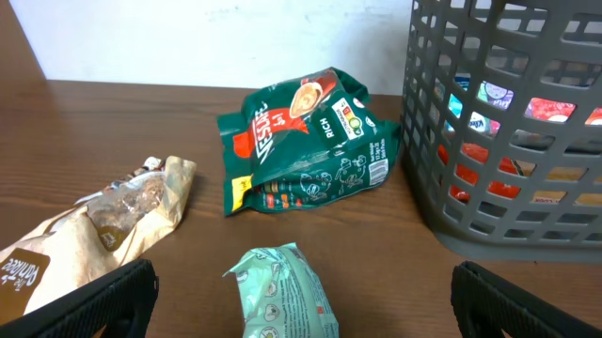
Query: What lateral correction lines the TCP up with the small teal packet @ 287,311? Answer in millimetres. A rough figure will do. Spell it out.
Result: ten millimetres left
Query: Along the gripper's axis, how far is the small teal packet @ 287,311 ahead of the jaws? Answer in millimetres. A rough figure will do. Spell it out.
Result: sixty-nine millimetres
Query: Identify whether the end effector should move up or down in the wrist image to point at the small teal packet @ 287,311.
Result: down
